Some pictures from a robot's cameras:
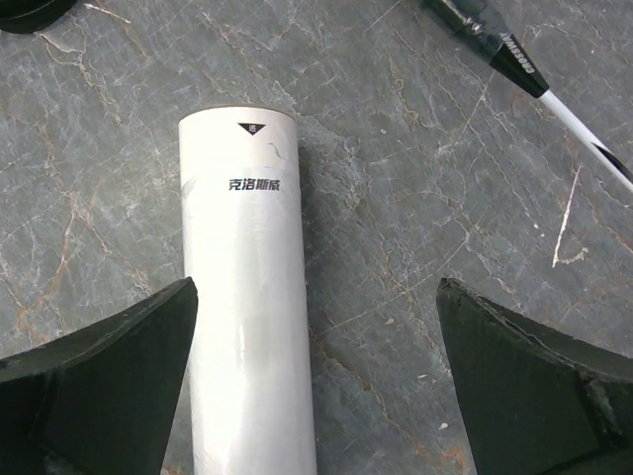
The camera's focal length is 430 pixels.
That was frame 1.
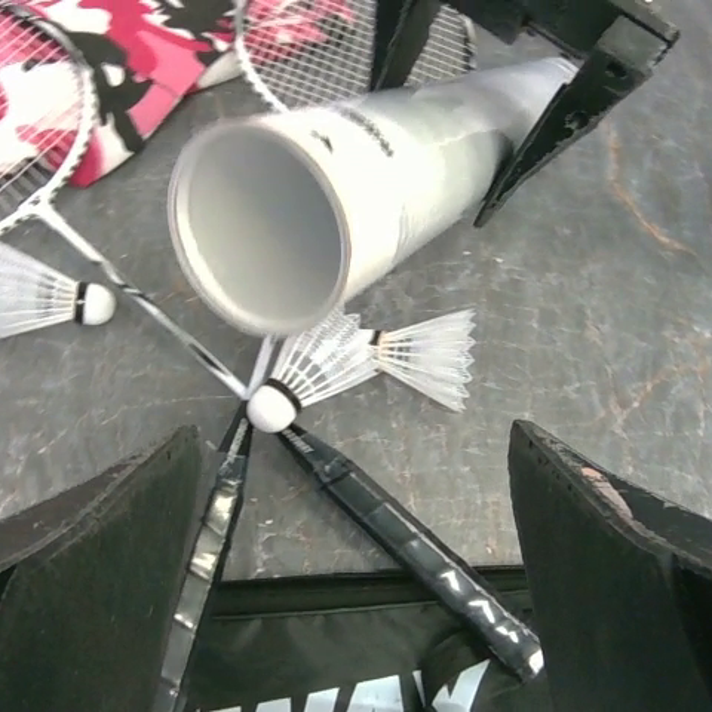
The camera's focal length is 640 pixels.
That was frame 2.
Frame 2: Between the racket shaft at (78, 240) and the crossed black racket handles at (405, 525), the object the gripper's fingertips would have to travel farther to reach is the racket shaft.
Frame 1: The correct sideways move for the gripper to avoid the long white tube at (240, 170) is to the right.
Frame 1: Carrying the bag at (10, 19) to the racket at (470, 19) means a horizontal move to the right in the frame.
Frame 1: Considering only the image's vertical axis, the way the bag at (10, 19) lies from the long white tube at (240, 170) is up.
